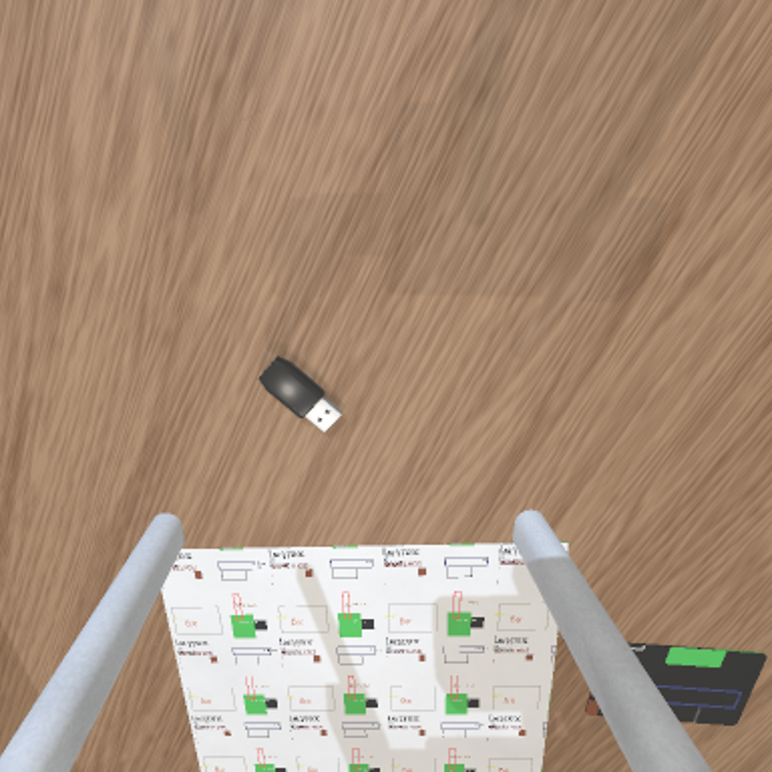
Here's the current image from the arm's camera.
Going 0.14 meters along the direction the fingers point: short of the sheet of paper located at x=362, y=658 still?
No.

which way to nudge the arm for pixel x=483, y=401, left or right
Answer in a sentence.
Pixel x=483, y=401 lies to the gripper's right.

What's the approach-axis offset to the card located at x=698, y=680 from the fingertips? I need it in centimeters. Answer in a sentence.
Ignoring sideways offset, the card located at x=698, y=680 is ahead of the fingertips along the approach axis by 8.0 centimeters.

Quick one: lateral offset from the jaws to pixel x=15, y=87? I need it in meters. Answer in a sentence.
For the fingers to line up with pixel x=15, y=87, the hand should shift 0.125 meters left.

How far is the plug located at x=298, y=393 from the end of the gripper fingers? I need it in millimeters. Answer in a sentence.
Distance from the claw tips to the plug located at x=298, y=393 is estimated at 84 millimeters.

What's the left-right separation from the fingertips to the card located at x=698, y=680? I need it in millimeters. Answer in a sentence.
Measured sideways from the fingers, the position of the card located at x=698, y=680 is 191 millimeters right.

